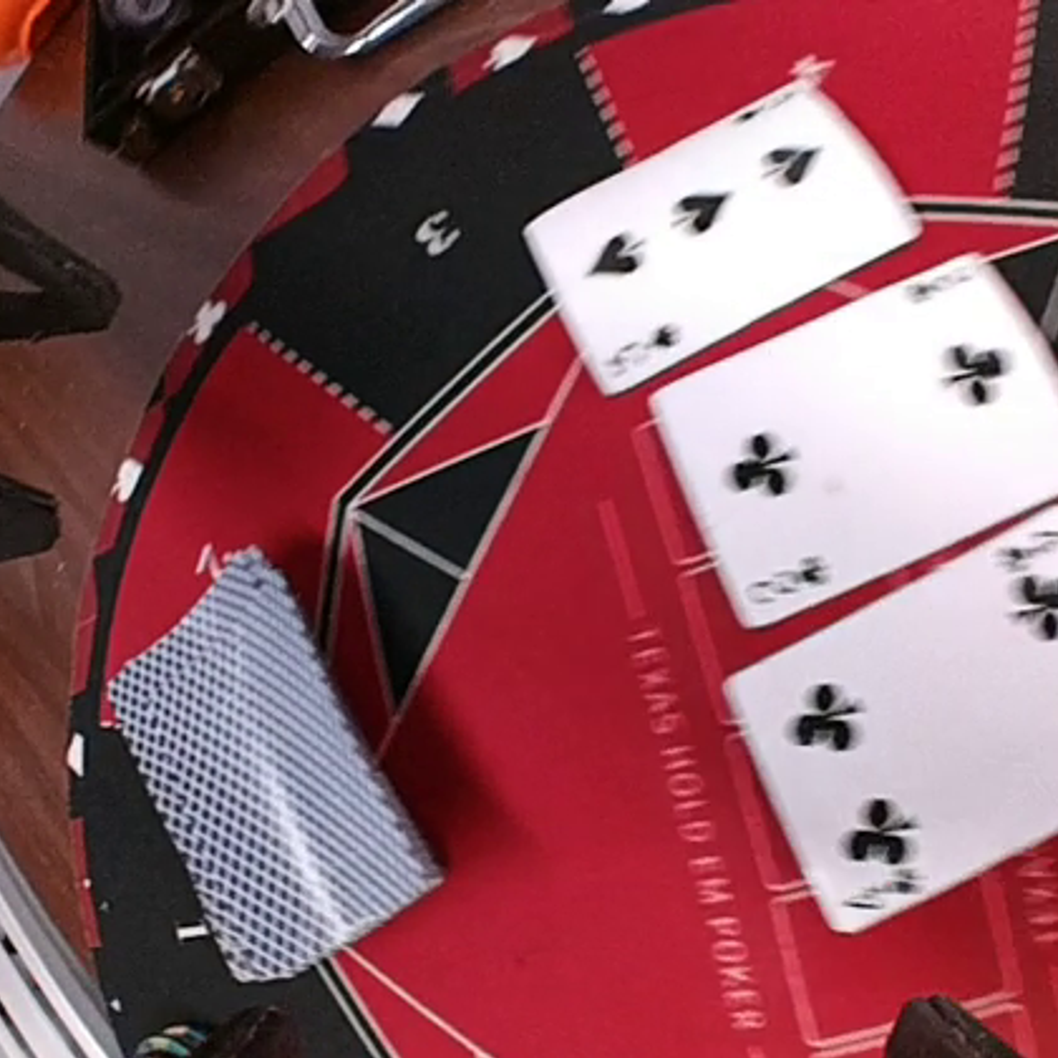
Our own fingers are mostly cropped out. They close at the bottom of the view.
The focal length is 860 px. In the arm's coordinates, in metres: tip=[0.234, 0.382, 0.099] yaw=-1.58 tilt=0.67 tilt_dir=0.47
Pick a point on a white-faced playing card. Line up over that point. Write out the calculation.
White-faced playing card: pixel (968, 716)
Where the gripper would land: (734, 918)
Gap right in the picture ~ 0.051 m
Gap up in the picture ~ 0.040 m
Picture right, in the arm's axes = (cos(yaw), sin(yaw)) = (cos(-1.58), sin(-1.58)) = (-0.009, -1.000)
Picture up, in the arm's axes = (-sin(yaw), cos(yaw)) = (1.000, -0.009)
Move = gap right * picture right + gap up * picture up = 0.051 * (-0.009, -1.000) + 0.040 * (1.000, -0.009) = (0.040, -0.051) m
Target = tip + move = (0.234, 0.382) + (0.040, -0.051) = (0.274, 0.331) m
Length of the move = sqrt(0.040**2 + (-0.051)**2) = 0.065 m
Lined up to begin with (within 0.02 m)? 0.065 >= 0.02, so no
